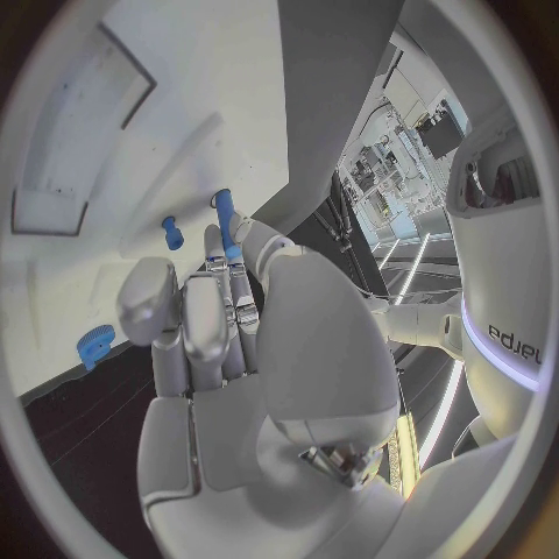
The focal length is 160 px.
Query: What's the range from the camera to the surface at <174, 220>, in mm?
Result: 114 millimetres.
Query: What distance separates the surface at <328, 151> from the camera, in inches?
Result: 9 inches from the camera.
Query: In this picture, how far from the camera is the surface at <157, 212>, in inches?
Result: The surface at <157, 212> sits about 4 inches away.
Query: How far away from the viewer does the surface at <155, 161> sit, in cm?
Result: Approximately 6 centimetres.
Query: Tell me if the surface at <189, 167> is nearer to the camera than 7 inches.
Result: Yes.
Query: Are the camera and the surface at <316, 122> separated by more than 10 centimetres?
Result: Yes.
